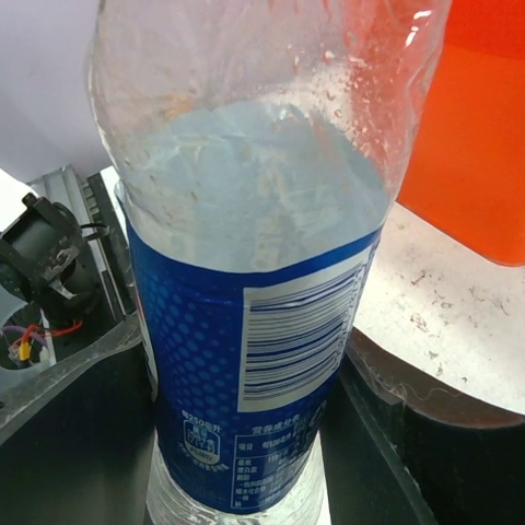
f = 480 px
Operator: How far apart sideways are the gripper tips and the blue label, and in what direction (millimetres)? Return JSON. Positive means right.
Robot: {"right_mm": 3}
